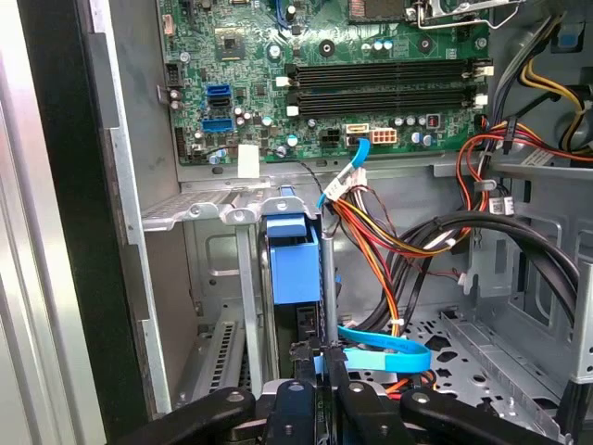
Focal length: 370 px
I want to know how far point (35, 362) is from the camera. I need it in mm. around 332 mm
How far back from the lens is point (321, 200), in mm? around 245 mm
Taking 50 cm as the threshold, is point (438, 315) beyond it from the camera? no
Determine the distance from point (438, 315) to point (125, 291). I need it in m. around 0.286 m
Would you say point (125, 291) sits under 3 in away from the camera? no
